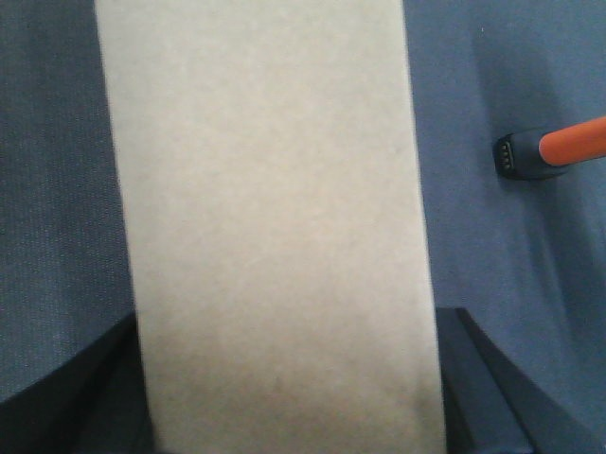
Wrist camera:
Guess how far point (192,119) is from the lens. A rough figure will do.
approximately 8 centimetres

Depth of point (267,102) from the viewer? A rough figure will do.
approximately 8 centimetres

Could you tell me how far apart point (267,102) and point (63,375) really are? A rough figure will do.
approximately 5 centimetres

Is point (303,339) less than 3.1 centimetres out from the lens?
no

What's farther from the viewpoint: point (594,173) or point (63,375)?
point (594,173)

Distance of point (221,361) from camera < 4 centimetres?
no

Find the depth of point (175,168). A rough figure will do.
approximately 8 centimetres

